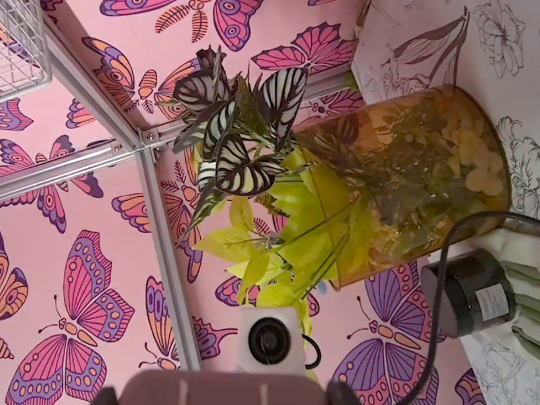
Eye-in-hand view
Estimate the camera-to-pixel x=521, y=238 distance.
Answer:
Around 421 mm
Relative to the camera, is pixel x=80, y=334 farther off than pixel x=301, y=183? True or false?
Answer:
True
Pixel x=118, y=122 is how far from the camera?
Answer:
Around 678 mm
